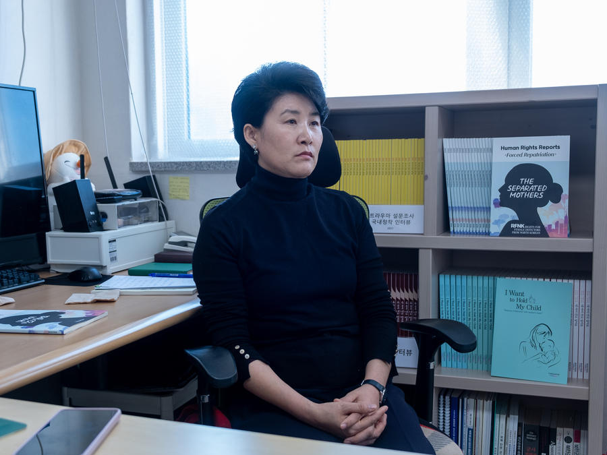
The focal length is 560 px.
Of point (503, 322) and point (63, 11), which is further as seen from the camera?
point (63, 11)

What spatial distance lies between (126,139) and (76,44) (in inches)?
19.1

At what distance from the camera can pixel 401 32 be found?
221 cm

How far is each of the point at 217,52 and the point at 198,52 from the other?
10 centimetres

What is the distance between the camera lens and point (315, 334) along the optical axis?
53.5 inches

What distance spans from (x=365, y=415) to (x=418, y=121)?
1.18 metres

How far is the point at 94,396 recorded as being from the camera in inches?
80.7

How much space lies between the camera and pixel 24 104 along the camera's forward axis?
6.12 ft

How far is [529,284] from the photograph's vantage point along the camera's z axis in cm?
171

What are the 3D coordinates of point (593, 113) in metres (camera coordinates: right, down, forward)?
(0.94, -0.37, 1.83)

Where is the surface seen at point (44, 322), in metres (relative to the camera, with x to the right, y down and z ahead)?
(-0.57, 0.21, 1.24)

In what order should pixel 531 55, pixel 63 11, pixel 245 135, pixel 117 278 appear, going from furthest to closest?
pixel 63 11, pixel 531 55, pixel 117 278, pixel 245 135

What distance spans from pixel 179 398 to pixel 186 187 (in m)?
0.90

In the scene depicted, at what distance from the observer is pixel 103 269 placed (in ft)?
6.25

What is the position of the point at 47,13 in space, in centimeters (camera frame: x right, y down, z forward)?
(-106, -89, 236)

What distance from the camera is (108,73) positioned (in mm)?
2516

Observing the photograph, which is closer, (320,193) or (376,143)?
(320,193)

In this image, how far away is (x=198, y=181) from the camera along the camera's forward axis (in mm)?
2413

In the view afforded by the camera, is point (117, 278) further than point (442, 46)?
No

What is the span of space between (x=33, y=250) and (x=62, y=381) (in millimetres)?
619

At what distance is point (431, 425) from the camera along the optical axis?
1.30 m

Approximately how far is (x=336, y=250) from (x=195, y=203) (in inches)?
45.2

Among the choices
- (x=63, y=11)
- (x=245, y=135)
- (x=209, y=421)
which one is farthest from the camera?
(x=63, y=11)
